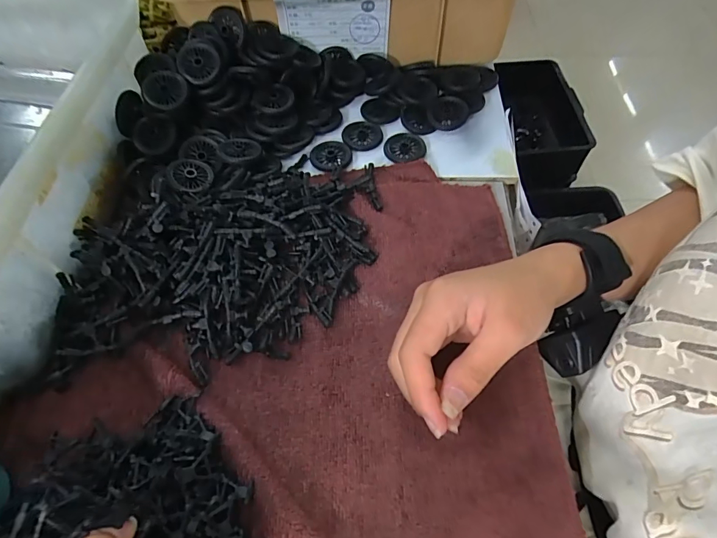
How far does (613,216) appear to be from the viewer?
104.8cm

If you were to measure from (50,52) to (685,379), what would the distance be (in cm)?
59.8

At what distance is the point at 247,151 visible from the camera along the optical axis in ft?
1.205

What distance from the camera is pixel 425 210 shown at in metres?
0.347

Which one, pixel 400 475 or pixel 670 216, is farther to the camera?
pixel 670 216

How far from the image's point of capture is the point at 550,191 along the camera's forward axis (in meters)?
1.027

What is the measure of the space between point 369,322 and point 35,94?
37.0cm

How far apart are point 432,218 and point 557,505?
0.210 m

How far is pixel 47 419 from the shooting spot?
26.5 cm

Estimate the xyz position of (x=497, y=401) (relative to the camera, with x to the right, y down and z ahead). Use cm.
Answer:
(8.7, 8.2, 26.2)

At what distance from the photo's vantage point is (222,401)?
0.273 metres

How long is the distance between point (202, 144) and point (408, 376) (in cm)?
27.9

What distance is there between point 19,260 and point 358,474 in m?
0.245

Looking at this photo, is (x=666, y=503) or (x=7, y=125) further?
(x=7, y=125)

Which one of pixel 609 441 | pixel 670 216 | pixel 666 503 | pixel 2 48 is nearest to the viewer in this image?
pixel 666 503

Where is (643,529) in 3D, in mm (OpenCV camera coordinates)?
(137, 125, 202)

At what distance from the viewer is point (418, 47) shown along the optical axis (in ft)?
1.415

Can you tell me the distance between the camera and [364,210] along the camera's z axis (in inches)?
13.68

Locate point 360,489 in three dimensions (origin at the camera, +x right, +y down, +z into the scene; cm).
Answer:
(0.1, 12.7, 24.3)

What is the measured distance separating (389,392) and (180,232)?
19.3 centimetres

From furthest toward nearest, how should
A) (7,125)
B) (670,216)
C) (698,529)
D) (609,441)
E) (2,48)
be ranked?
1. (2,48)
2. (7,125)
3. (670,216)
4. (609,441)
5. (698,529)

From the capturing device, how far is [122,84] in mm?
350

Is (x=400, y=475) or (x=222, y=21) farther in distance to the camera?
(x=222, y=21)
